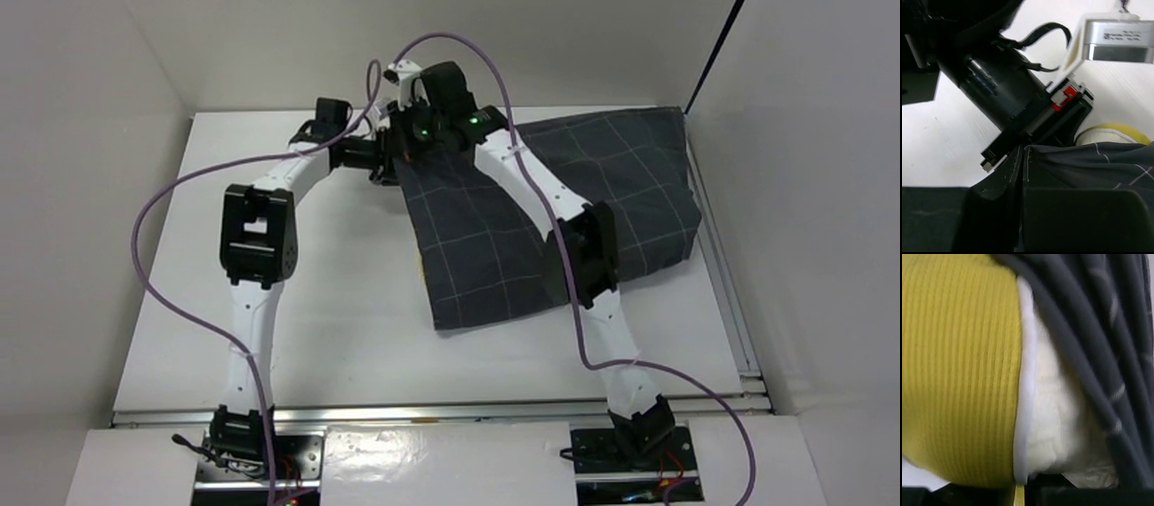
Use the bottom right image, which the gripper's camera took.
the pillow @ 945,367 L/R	left
